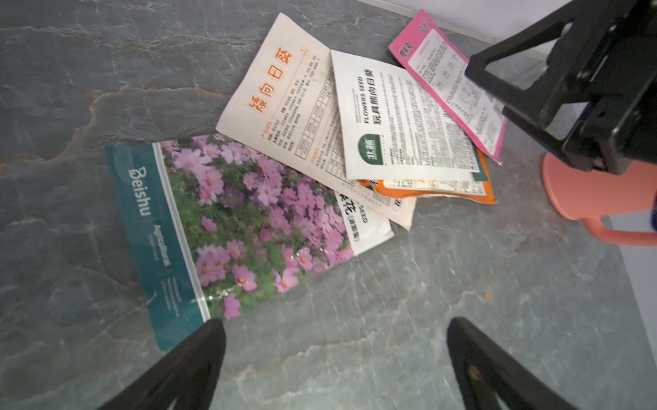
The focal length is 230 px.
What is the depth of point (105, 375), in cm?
12.1
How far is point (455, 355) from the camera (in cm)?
9.0
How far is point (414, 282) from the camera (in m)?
0.203
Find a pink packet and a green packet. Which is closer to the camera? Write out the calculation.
Pink packet: at (427, 54), depth ≈ 26.2 cm
Green packet: at (236, 227), depth ≈ 15.5 cm
Compare the depths: 15.5 < 26.2
Closer: green packet
